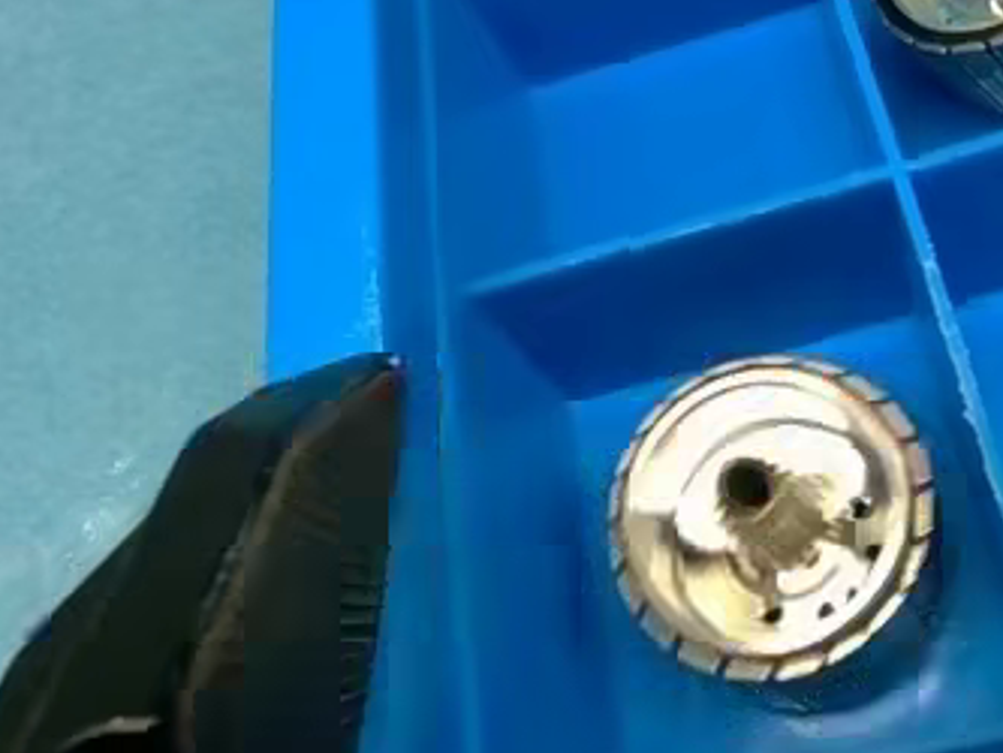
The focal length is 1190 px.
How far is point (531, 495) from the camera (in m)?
0.136
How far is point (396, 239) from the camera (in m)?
0.125
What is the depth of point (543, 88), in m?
0.190
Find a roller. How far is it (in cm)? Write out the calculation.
Pixel: (775, 522)
Edge pixels: (609, 519), (935, 519)
Size in the image = 935 - 609 = 326 px
Actual size ≈ 3.5 cm
Distance = focal length × actual size / size in the image = 1190 × 3.5 / 326 = 12.8 cm
